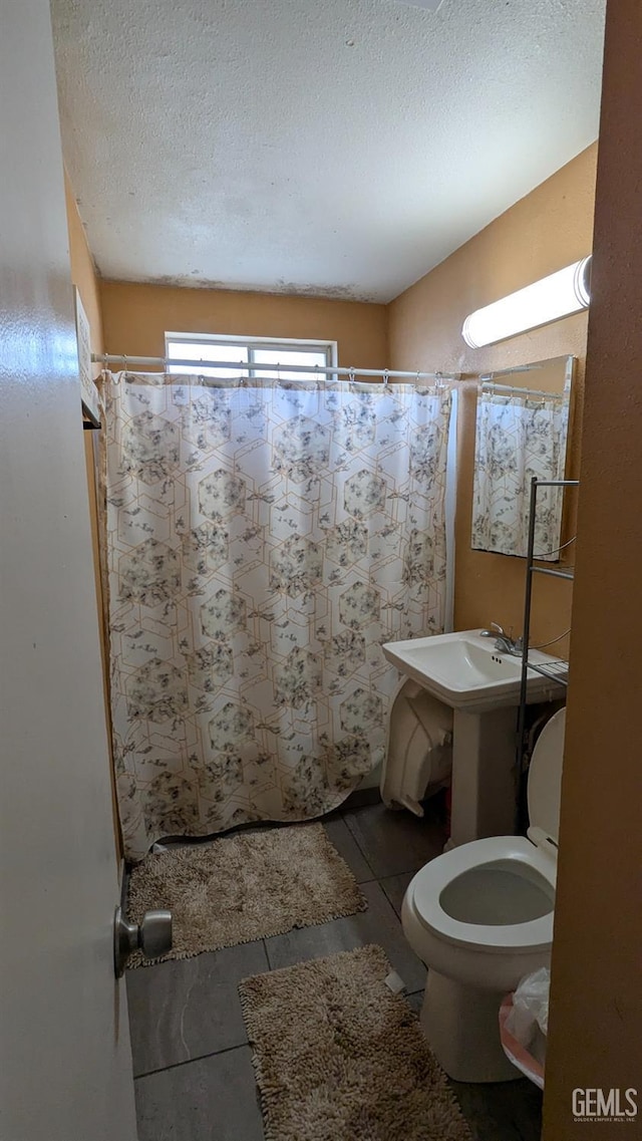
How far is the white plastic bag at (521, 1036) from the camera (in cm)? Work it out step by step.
Endpoints: (546, 968), (539, 1088)
Physical span ~ 24.3 cm
Apparent span = sqrt((546 - 539)**2 + (1088 - 968)**2) = 120 px
Focal length ~ 520 px
Distance from the camera = focal length * physical span / apparent span = 520 * 24.3 / 120 = 105.3 cm
